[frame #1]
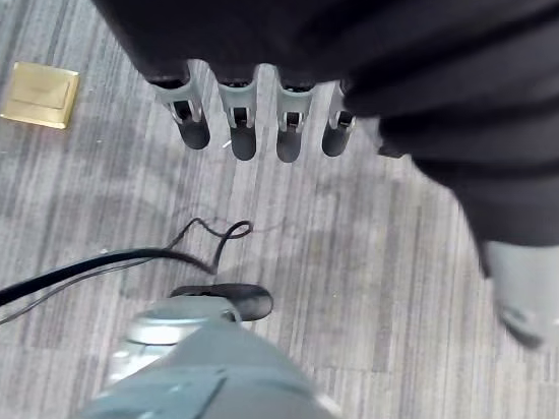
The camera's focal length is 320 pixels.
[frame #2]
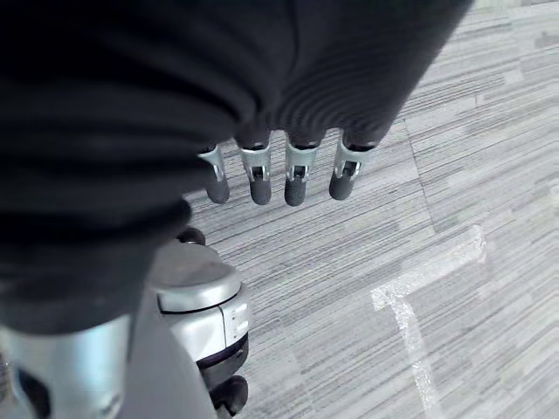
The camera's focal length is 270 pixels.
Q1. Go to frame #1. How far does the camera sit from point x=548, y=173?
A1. about 7.4 centimeters

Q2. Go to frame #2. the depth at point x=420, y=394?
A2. about 67.2 centimeters

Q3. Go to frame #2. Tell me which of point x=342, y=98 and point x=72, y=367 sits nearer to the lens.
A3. point x=342, y=98

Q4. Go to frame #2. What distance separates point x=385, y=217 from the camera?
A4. about 63.8 centimeters

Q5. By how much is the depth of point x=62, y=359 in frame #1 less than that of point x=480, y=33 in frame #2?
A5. 9.1 centimeters

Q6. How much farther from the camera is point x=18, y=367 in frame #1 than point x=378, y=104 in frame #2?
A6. 51.1 centimeters

